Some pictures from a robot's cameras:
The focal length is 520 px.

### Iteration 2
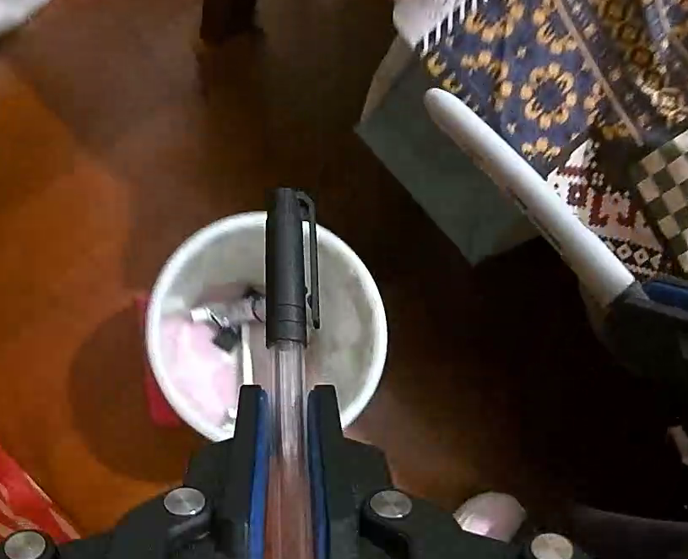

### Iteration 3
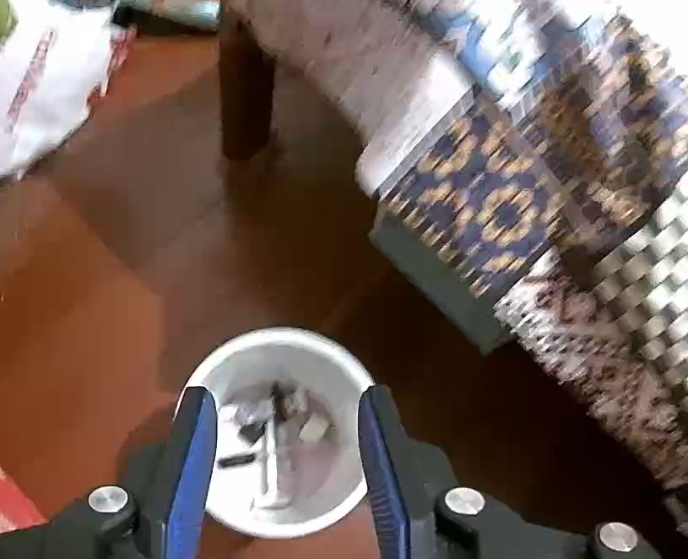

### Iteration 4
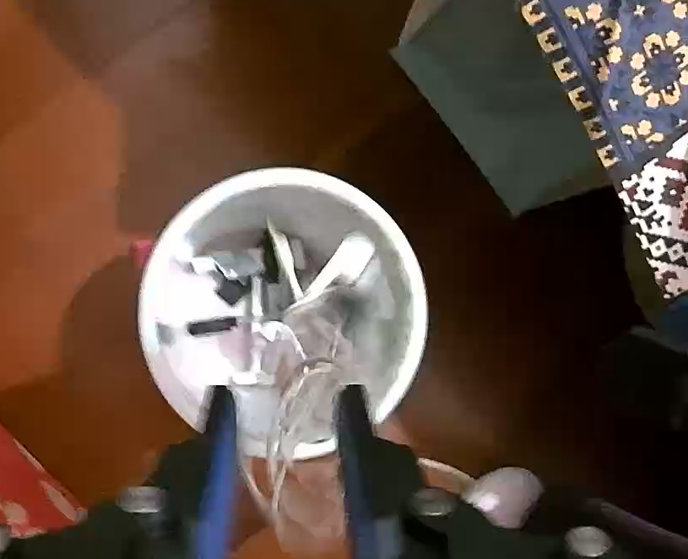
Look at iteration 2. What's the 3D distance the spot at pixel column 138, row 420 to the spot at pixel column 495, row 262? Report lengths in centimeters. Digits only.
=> 49.8
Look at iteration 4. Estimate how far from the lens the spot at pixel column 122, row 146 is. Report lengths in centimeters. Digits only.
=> 47.5
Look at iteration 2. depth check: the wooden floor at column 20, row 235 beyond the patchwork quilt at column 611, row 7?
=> Yes.
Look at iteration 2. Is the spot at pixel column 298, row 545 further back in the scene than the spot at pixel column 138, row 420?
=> No.
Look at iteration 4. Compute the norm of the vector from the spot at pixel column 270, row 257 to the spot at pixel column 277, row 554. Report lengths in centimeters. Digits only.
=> 32.5
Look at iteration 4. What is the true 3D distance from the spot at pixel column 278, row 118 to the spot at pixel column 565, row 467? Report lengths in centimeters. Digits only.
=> 56.2
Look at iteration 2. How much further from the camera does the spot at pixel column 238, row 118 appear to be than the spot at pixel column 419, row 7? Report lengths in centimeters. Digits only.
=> 36.2
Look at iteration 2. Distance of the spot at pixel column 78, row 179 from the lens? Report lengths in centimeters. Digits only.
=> 55.2
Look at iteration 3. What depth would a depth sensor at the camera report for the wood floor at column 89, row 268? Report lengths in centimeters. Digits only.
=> 65.5
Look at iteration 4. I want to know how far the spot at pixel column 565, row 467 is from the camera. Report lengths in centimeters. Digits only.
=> 61.5
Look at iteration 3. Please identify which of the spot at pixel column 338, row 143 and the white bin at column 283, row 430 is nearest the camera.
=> white bin at column 283, row 430
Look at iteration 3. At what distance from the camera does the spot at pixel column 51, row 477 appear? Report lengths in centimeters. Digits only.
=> 54.0
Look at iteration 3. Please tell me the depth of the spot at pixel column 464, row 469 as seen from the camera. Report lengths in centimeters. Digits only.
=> 64.4
